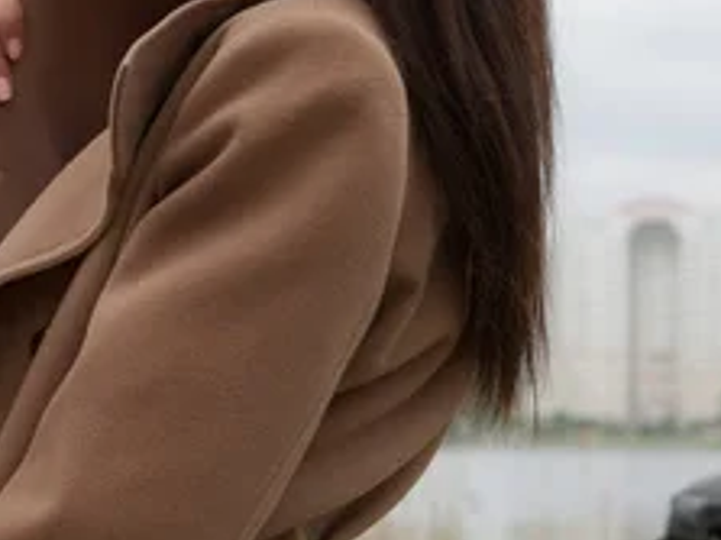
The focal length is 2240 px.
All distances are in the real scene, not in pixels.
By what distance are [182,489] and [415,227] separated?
0.26 metres

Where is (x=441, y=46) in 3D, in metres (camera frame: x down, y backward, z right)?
(-0.15, -1.47, 0.05)

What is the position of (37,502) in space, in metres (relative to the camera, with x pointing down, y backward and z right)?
(0.14, -1.31, -0.19)

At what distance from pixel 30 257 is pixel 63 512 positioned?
186 millimetres

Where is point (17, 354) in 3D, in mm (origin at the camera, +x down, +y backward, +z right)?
(54, -1444, -221)

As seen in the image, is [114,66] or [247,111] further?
[114,66]

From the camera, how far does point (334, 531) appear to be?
153cm

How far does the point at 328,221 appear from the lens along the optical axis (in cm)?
135

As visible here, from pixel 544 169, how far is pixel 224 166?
1.02 feet

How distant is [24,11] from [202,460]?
0.42 m

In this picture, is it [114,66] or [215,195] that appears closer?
[215,195]

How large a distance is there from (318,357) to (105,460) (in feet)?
0.48

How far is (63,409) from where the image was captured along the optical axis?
1334 mm

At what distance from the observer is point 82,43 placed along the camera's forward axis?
63.1 inches

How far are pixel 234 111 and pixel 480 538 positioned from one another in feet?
16.5

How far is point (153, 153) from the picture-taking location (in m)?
1.42

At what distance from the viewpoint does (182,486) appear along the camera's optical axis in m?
1.32

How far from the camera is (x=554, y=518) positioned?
6.70 m

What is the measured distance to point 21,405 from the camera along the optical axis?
1.38m

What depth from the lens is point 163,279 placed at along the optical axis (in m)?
1.34
